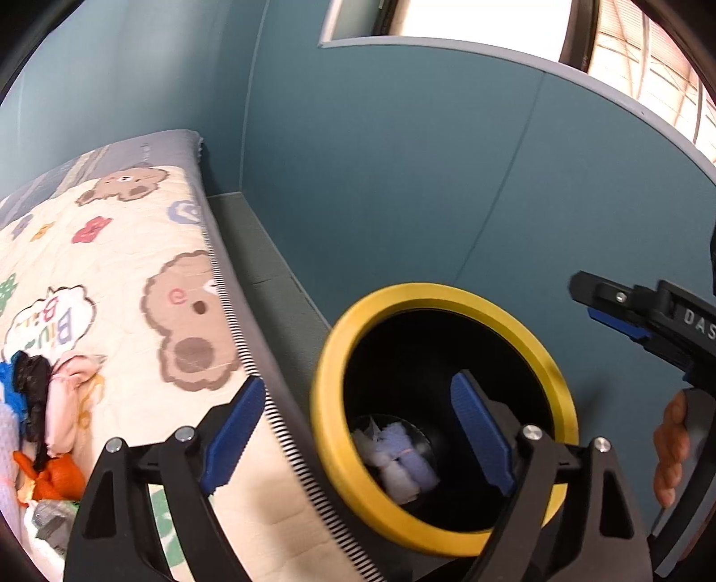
Is it the case that the bear-print quilt at 134,290 lies farther from the camera than the teal wall at 425,178?
Answer: No.
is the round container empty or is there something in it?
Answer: it's not empty, there are a few pale, soft-looking bundles at the bottom.
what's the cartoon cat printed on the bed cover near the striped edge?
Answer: that's not a cat, it's a brown bear.
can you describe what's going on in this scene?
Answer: a bed with a cartoon-print cover sits on the left, with a pile of colorful bundled items on it. next to it is a round container against blue-green walls, and black grippers with blue pads reach in from the bottom and the right. a hand is partly visible at the right edge.
